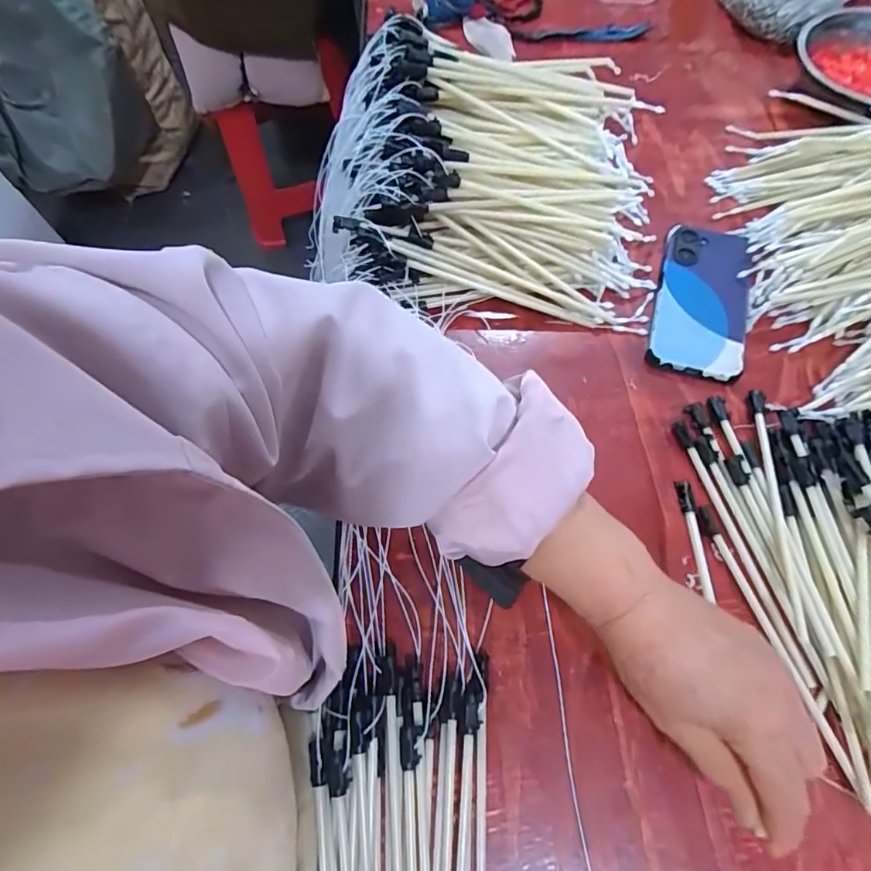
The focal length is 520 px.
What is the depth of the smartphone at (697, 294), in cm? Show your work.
Edges: (697, 228), (697, 376)
Real size across the view ≈ 13.4 cm
Size in the image = 376 - 228 = 148 px
Distance from the camera = focal length × real size / size in the image = 520 × 13.4 / 148 = 47.1 cm
